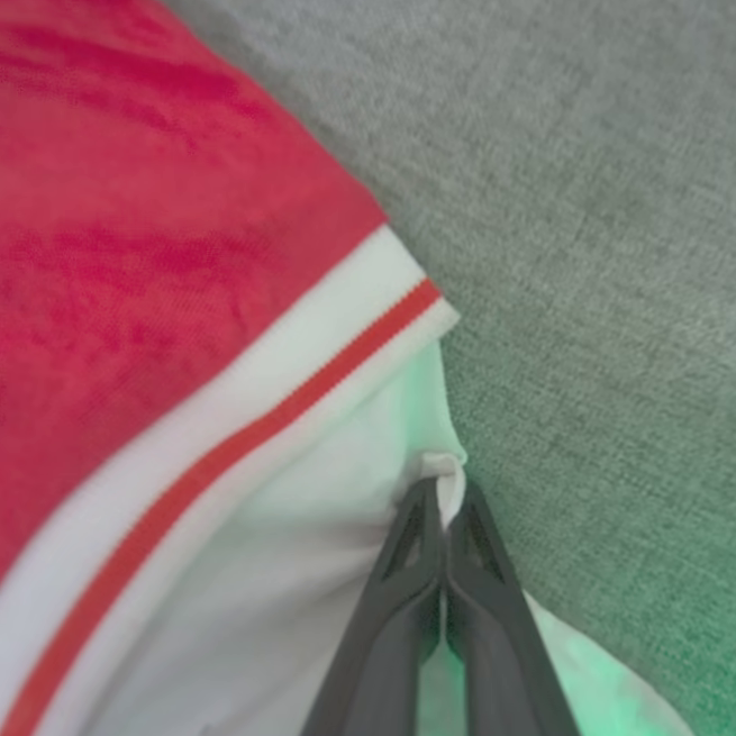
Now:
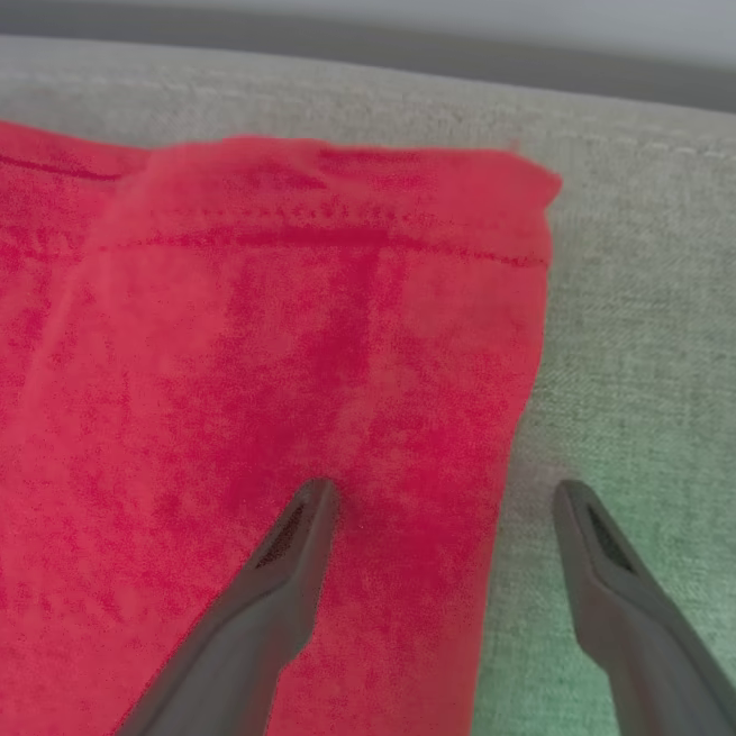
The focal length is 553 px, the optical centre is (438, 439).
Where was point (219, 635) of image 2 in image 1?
on the gripper
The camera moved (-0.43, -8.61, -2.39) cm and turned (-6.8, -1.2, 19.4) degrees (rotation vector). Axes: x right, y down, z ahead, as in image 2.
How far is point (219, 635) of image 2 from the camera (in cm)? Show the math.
Same point in image 1: it moves with the camera, so can't triangulate
Estimated depth: about 7.1 cm
